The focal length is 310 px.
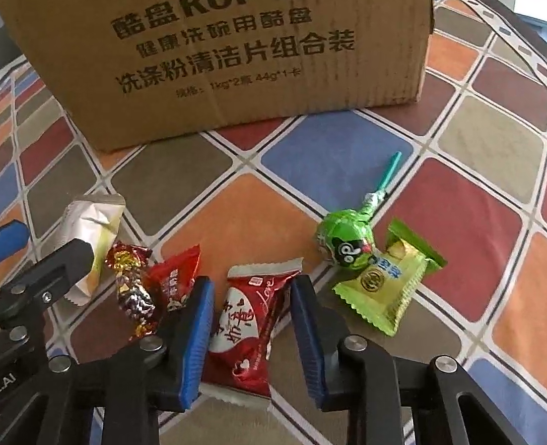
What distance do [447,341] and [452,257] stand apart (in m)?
0.040

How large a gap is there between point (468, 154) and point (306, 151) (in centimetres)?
9.8

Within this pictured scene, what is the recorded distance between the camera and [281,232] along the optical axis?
150 millimetres

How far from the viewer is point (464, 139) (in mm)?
158

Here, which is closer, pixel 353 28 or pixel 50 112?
pixel 353 28

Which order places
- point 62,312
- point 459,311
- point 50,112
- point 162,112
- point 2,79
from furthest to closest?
point 2,79, point 50,112, point 162,112, point 62,312, point 459,311

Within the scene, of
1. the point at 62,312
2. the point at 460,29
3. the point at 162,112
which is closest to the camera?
the point at 62,312

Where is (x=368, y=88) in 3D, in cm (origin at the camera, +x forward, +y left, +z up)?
(16.5, -5.7, 7.8)

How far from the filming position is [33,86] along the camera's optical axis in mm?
349

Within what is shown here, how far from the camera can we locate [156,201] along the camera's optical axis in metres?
0.174

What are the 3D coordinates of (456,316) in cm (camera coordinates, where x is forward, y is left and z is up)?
(11.5, -8.0, -4.2)

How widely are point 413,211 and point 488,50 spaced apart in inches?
7.97

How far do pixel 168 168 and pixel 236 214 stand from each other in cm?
6.1

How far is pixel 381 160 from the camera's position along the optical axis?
161 mm

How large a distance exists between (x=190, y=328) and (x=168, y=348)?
11 mm

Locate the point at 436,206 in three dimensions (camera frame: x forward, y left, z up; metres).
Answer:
(0.142, -0.083, 0.007)

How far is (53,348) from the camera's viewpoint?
13.5 centimetres

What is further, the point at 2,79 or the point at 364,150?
the point at 2,79

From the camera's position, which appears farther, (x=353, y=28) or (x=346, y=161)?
(x=346, y=161)

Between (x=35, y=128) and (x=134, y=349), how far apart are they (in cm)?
33.2

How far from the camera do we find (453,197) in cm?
14.2

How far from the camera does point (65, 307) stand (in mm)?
148

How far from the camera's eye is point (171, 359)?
0.073 metres
